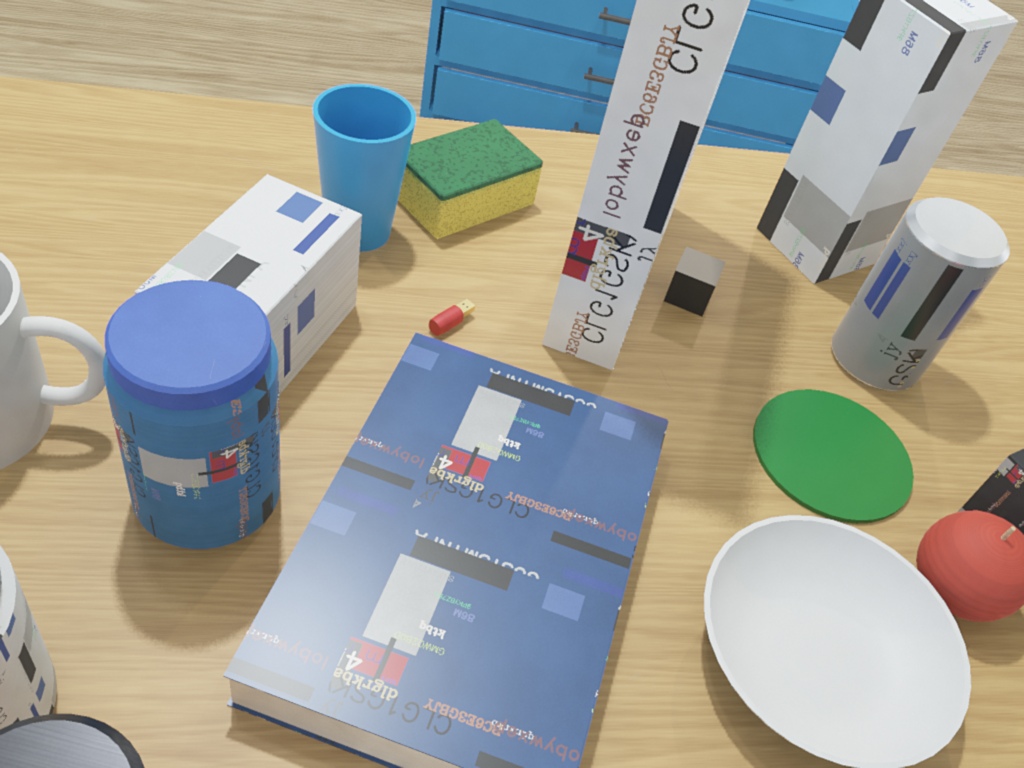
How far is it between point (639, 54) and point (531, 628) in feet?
0.947

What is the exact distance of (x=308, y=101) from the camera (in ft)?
7.703

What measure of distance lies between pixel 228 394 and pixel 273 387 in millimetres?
31

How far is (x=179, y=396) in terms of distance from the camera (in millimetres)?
407

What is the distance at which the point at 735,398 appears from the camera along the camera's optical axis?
63.6cm

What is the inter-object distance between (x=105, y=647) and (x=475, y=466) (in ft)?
0.664

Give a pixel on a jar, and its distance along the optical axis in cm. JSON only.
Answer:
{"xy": [195, 411], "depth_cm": 41.8}

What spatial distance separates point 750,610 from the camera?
0.523 metres

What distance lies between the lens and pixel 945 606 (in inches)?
20.31

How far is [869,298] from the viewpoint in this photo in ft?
2.079

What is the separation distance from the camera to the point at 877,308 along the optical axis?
62.7 cm

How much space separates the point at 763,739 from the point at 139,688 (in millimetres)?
304

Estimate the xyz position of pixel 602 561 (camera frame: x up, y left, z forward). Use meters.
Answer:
(-0.092, -0.047, 0.496)

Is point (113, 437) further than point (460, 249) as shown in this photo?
No

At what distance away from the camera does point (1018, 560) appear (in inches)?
20.20

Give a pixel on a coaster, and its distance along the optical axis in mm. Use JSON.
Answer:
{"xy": [833, 456], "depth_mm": 610}

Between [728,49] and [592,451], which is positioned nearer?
[728,49]

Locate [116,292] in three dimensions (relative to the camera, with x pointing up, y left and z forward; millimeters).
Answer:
(58, 250, 606)

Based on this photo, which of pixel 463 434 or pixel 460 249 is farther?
pixel 460 249
